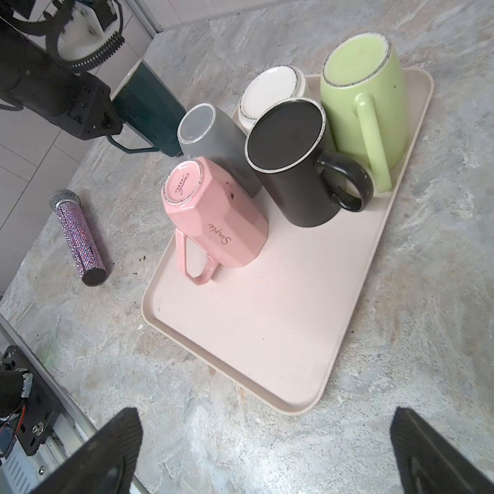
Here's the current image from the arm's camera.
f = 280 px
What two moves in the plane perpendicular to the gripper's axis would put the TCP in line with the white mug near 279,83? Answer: right by 0.022 m, up by 0.119 m
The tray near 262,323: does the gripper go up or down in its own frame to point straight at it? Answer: down
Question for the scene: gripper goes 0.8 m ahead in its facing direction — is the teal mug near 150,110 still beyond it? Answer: nope
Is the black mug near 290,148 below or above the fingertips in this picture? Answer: above
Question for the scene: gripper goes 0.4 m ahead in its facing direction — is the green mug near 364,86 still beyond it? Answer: nope
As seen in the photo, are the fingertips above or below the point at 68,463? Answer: above
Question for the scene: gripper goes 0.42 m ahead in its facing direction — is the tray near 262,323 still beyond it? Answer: nope
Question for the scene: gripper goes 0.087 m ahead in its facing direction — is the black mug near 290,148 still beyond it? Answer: yep
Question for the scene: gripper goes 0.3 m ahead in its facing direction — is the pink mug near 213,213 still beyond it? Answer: nope
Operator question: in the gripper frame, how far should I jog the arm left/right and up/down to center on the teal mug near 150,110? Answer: left by 0.155 m, up by 0.096 m
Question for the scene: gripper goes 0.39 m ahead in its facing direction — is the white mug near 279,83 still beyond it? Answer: nope
